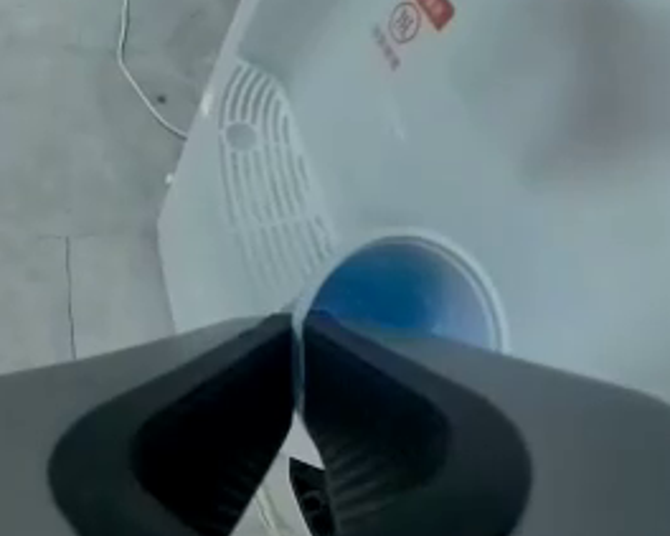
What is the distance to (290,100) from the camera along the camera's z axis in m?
0.228

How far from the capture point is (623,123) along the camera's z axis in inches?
3.68

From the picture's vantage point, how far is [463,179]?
0.472 ft

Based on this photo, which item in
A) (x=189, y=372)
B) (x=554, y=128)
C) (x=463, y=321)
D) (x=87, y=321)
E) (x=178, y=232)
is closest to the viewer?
(x=189, y=372)

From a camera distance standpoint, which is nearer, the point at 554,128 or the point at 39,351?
the point at 554,128

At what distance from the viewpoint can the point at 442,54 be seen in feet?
0.437

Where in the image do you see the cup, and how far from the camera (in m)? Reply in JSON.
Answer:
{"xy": [407, 298], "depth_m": 0.144}

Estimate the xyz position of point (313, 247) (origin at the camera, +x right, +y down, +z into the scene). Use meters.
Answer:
(-0.012, -0.011, 0.213)

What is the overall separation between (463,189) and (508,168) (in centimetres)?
2.1

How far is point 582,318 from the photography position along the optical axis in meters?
0.120

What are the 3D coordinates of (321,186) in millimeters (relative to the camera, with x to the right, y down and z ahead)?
(-8, -46, 218)

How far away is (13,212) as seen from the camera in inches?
19.32

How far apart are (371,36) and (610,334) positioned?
6.08 inches

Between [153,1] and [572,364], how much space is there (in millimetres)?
979

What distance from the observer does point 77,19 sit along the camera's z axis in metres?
0.581

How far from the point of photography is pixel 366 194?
0.188 m

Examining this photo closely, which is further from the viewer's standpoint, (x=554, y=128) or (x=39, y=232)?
(x=39, y=232)

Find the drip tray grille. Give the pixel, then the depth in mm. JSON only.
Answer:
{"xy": [270, 166], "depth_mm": 216}

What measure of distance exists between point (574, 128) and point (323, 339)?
97mm
